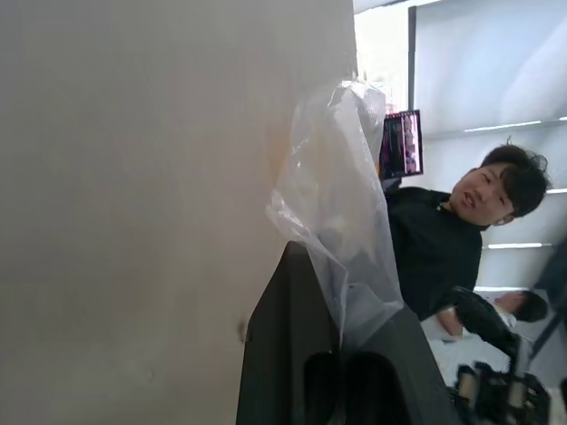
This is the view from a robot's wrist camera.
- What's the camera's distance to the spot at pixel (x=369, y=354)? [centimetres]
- The z-distance from the camera to the spot at pixel (x=369, y=354) is 6.2 centimetres.
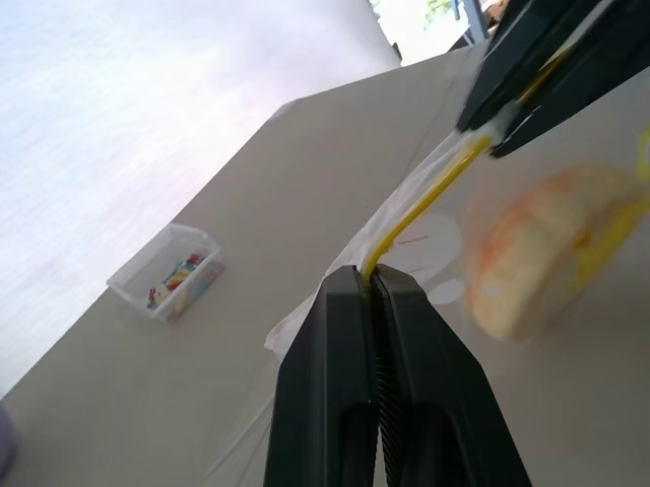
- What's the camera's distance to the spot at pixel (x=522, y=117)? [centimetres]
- The z-distance from the camera to the spot at pixel (x=522, y=117) is 10.1 centimetres.
